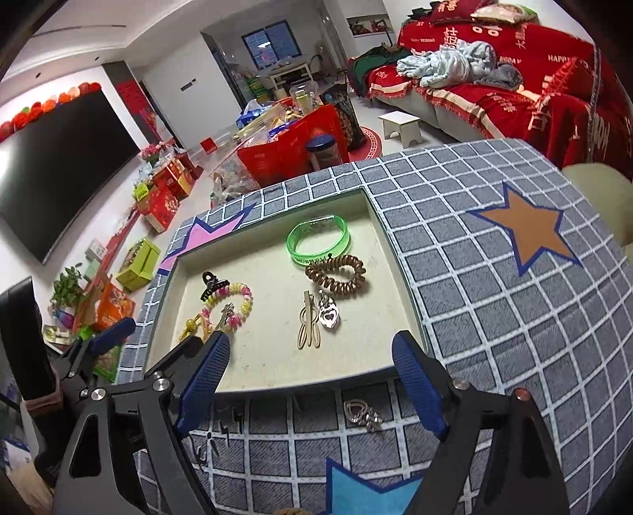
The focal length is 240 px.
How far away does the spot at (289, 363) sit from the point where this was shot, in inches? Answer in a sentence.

From the viewpoint of this photo, the spot at (289, 363) is 8 inches away.

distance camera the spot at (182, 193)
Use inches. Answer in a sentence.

The distance from the camera to the spot at (182, 193) is 87 inches.

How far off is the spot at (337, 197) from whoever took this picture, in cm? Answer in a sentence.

The spot at (337, 197) lies at roughly 29 centimetres from the camera.

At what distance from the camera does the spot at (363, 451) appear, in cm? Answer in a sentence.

In this image, the depth of the spot at (363, 451) is roughly 14 centimetres.

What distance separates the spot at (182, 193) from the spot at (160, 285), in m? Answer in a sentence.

The spot at (182, 193) and the spot at (160, 285) sit about 2.29 metres from each other.

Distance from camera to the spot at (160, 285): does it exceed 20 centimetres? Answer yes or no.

Yes

